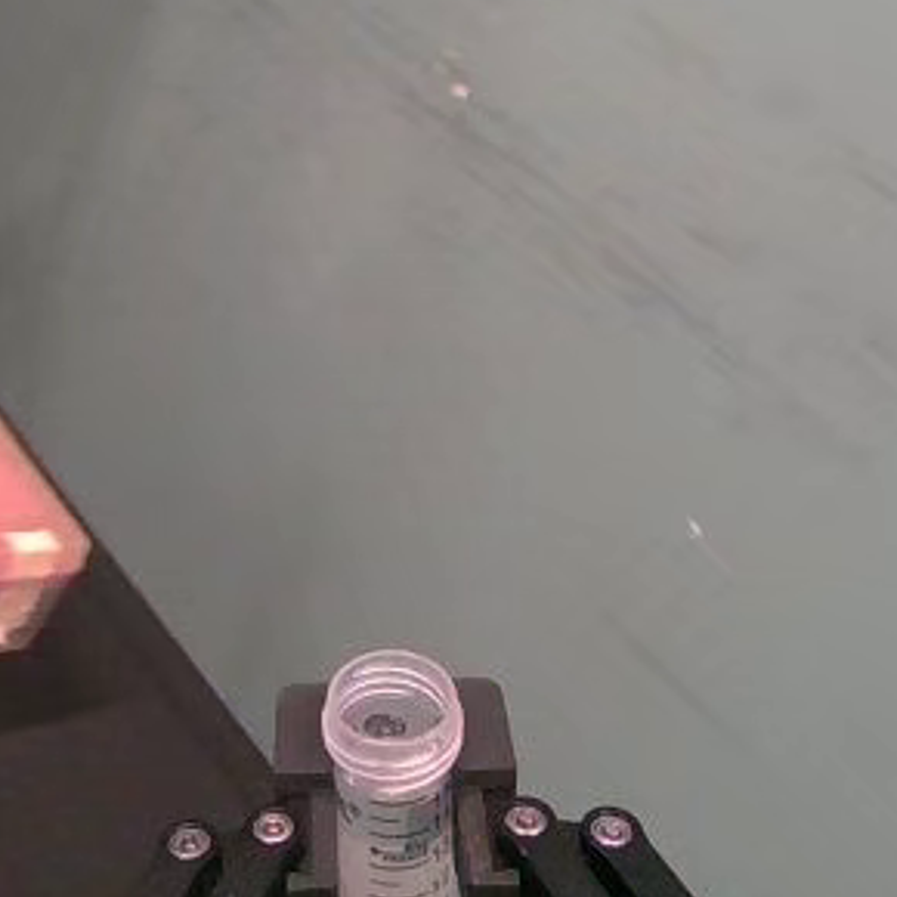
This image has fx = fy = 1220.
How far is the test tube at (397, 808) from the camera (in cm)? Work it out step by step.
True size ≈ 1.3 cm
Endpoints: (338, 808), (450, 808)
Size in the image = 450 − 338 = 112 px
Depth = focal length × true size ÷ size in the image = 1220 × 1.3 ÷ 112 = 14.2 cm
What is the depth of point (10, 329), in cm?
115.1
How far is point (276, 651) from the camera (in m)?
0.93
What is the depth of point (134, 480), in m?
1.04
